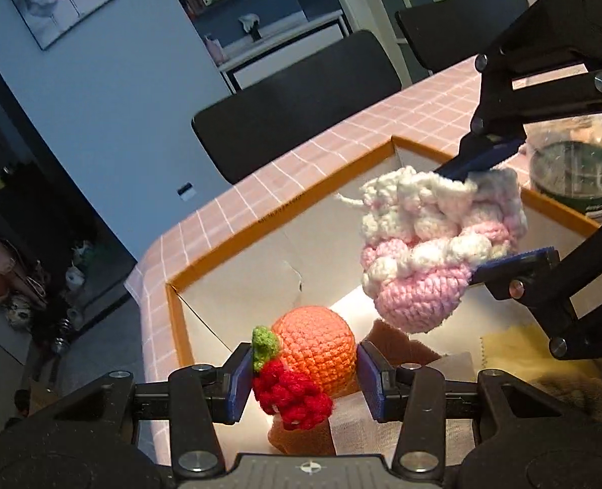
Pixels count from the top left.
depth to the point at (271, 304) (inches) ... 12
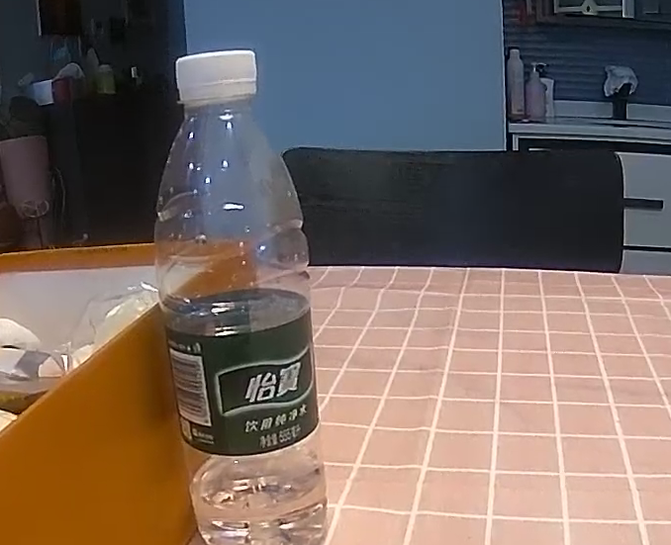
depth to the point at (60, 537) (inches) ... 8
